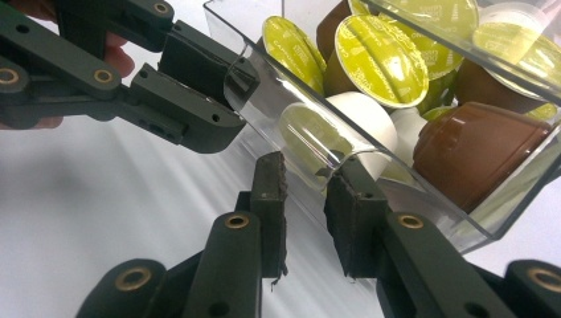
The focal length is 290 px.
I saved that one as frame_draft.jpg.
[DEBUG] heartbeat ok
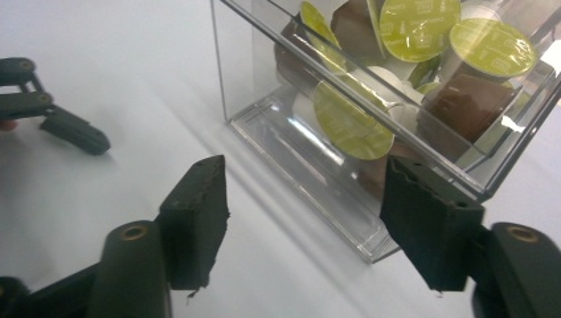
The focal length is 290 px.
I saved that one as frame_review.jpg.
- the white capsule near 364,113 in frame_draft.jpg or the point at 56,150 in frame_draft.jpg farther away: point at 56,150 in frame_draft.jpg
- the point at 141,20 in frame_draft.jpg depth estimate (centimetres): 12
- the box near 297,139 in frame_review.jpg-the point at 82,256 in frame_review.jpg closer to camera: point at 82,256 in frame_review.jpg
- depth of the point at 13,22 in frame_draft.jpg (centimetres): 8
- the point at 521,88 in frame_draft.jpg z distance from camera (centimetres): 11
